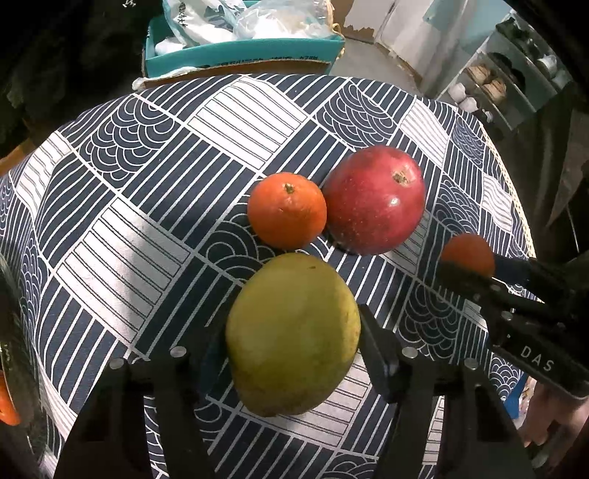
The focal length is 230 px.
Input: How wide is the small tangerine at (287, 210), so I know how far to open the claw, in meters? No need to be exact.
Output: 0.04
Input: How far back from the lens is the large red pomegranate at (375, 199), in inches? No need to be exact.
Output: 5
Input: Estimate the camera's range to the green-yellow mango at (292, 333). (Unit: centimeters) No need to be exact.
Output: 8
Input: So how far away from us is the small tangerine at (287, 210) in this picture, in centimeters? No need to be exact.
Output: 11
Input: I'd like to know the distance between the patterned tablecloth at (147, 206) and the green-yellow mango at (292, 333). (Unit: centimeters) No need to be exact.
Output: 12
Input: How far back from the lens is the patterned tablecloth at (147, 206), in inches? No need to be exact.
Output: 5
